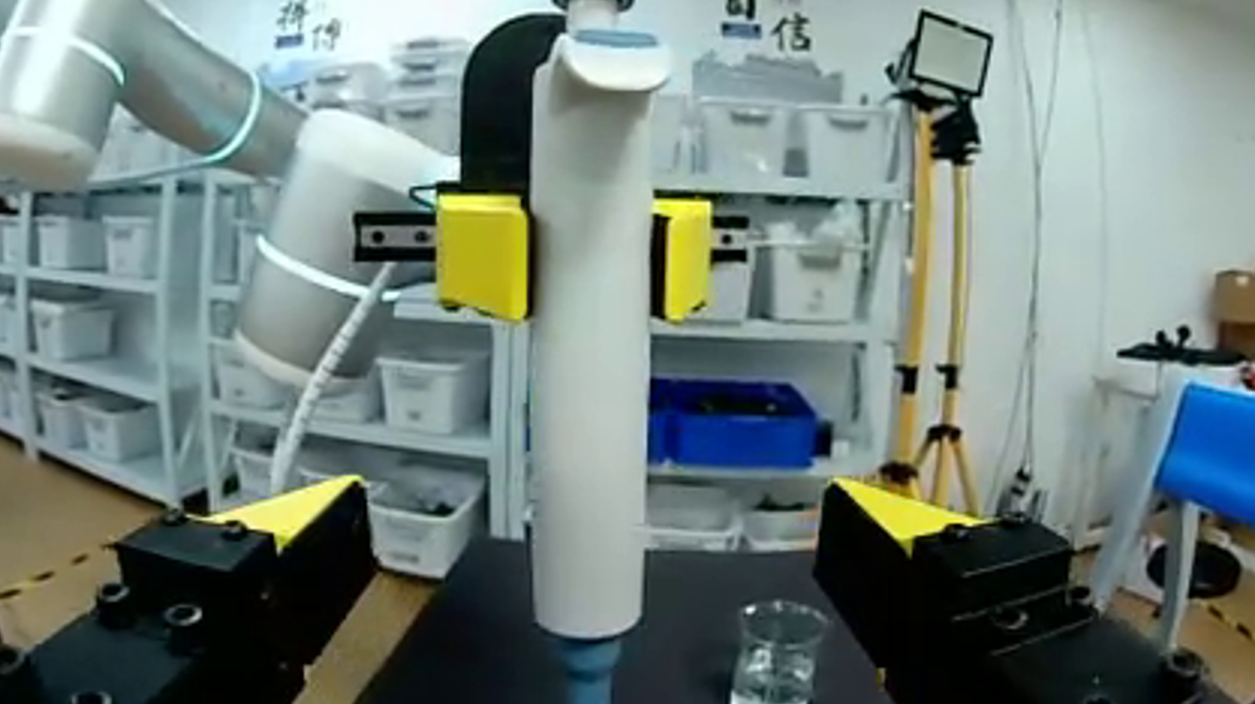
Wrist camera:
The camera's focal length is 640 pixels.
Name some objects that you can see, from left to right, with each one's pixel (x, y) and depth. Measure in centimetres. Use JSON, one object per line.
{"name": "white storage bin", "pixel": [61, 329], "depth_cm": 208.4}
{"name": "white storage bin", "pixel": [61, 242], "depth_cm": 212.6}
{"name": "white storage bin", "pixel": [115, 428], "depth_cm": 213.0}
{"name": "white storage bin", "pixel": [130, 242], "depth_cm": 201.4}
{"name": "white storage bin", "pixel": [239, 383], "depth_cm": 195.2}
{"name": "white storage bin", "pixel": [422, 518], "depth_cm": 173.7}
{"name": "white storage bin", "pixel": [431, 118], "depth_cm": 191.1}
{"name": "white storage bin", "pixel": [449, 392], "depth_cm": 188.5}
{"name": "white storage bin", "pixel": [669, 112], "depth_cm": 182.6}
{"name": "white storage bin", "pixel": [681, 515], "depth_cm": 199.1}
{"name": "blue plastic bin", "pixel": [714, 422], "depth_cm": 171.3}
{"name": "white storage bin", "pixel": [741, 136], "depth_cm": 183.4}
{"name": "white storage bin", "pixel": [814, 275], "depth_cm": 172.4}
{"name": "white storage bin", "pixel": [853, 148], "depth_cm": 178.0}
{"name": "yellow tripod", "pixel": [943, 130], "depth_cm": 186.1}

